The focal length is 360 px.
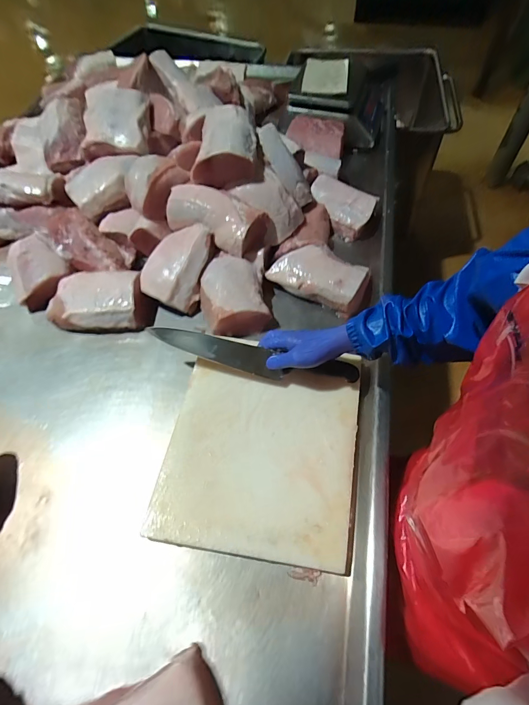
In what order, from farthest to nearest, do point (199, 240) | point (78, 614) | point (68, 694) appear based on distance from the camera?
point (199, 240) > point (78, 614) > point (68, 694)

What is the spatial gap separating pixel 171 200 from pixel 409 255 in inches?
52.35

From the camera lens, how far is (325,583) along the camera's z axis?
476mm

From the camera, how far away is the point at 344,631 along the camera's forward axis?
44.4 centimetres

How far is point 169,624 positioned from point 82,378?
1.480ft

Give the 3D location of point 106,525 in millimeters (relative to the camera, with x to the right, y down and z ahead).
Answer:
(-244, 272, 533)

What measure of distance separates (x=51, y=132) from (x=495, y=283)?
1.070 metres

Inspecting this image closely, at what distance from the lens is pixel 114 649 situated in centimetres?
44.0

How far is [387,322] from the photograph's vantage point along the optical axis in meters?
0.509

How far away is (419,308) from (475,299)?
0.283 feet

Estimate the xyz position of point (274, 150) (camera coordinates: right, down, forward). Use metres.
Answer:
(0.024, -0.406, 0.780)

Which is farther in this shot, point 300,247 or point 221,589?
point 300,247

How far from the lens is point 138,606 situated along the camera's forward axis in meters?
0.471

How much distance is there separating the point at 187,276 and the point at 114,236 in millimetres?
240

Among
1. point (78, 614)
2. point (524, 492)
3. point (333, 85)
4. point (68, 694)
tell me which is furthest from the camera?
point (333, 85)

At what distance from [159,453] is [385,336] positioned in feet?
1.355

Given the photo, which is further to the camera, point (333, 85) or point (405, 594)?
point (333, 85)

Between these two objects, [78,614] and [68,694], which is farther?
[78,614]

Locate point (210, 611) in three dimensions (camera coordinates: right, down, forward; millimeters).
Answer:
(-74, 365, 464)

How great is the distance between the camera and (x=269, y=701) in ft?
1.326

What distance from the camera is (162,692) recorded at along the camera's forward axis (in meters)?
0.370

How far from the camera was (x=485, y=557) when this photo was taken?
178 millimetres

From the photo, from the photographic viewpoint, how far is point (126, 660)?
43.3 cm
